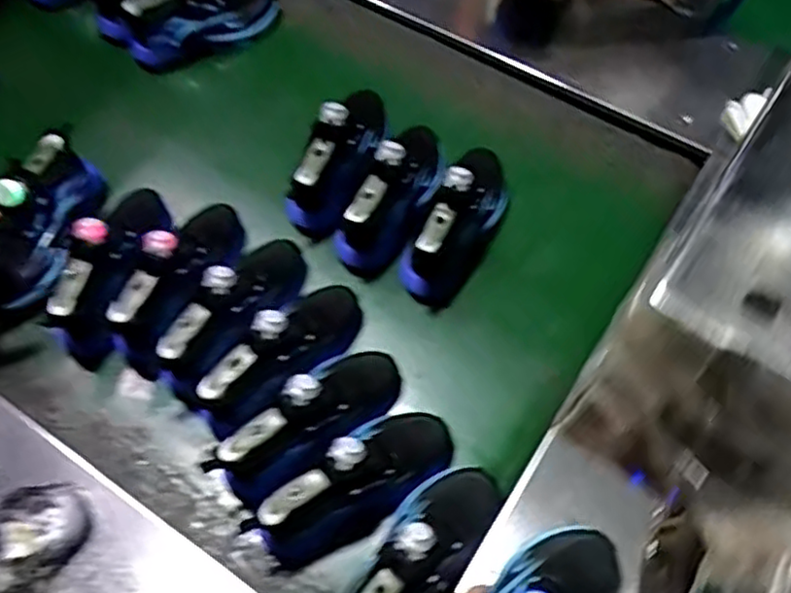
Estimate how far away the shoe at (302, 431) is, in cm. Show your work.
Opposite edges: (226, 478), (392, 357)
Physical size parallel to the image plane ≈ 23.0 cm
Apparent size = √((392 − 226)² + (478 − 357)²) = 205 px
Focal length ≈ 700 px
Depth = focal length × physical size / apparent size = 700 × 23.0 / 205 = 78.5 cm
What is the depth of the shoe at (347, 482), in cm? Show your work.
Opposite edges: (272, 556), (437, 416)
Physical size parallel to the image plane ≈ 22.9 cm
Apparent size = √((437 − 272)² + (556 − 416)²) = 216 px
Depth = focal length × physical size / apparent size = 700 × 22.9 / 216 = 74.2 cm
